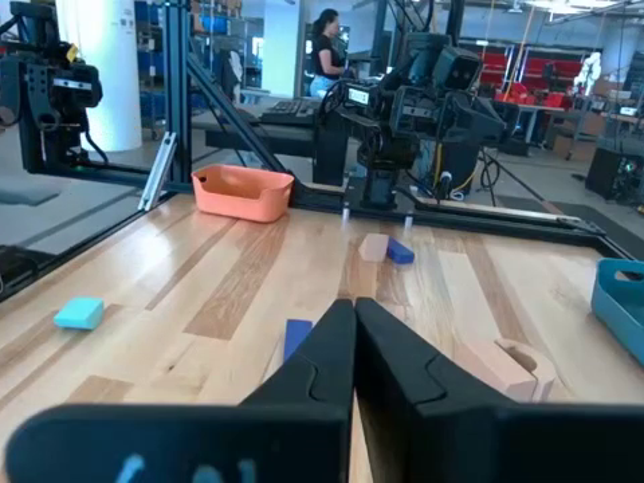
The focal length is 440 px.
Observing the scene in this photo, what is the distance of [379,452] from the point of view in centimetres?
7.7

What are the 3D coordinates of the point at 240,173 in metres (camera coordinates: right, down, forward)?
(-0.148, -0.123, 0.781)

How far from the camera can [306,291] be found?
50.6 centimetres

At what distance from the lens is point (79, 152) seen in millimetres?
817

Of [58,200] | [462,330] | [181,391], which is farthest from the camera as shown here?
[58,200]

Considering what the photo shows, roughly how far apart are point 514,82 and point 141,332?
4459mm

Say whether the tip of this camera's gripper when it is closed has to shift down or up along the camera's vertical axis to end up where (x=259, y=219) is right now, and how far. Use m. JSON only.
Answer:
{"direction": "up", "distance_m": 0.055}

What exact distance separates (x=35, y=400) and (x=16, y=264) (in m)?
0.203

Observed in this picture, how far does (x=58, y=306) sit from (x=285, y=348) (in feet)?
0.771

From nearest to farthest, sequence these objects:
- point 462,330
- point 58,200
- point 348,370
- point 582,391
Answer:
point 348,370 → point 582,391 → point 462,330 → point 58,200

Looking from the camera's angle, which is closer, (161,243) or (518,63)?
(161,243)

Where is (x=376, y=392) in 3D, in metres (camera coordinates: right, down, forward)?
(0.010, 0.027, 0.078)

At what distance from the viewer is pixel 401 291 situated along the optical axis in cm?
53.3

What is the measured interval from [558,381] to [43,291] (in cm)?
52.3

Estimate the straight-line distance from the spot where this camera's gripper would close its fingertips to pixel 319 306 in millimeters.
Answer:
376

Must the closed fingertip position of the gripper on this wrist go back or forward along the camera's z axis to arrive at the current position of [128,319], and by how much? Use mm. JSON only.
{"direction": "forward", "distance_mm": 308}

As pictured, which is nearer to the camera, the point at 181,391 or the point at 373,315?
the point at 373,315

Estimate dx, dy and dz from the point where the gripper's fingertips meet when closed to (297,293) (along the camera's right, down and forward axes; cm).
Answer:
(-3.6, 4.1, 39.1)

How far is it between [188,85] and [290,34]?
345.6 cm

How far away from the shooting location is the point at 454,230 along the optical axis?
0.762 m

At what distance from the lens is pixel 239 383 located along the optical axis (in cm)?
35.6

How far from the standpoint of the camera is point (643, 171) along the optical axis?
3.956 m

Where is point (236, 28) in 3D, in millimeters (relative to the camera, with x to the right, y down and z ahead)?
(-762, -1895, 3824)

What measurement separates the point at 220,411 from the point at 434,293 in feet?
1.731

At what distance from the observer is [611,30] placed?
3.904 meters

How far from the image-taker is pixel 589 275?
643mm

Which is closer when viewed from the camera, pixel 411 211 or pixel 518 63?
pixel 411 211
